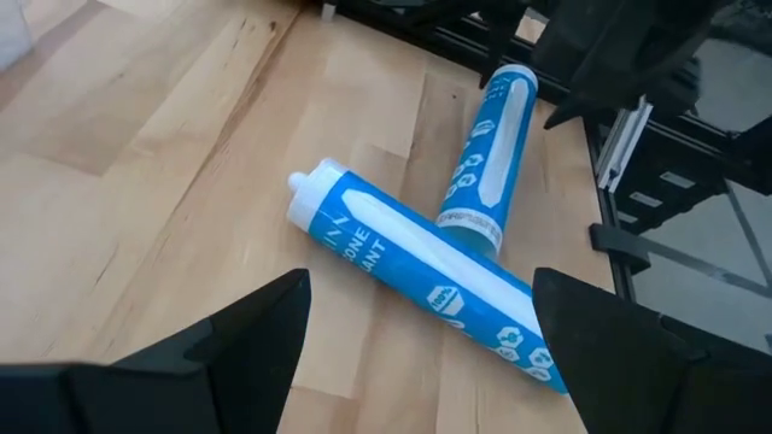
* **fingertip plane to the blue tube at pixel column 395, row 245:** 11.1 cm.
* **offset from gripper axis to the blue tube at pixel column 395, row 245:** Left: 0.7 cm and down: 3.5 cm.
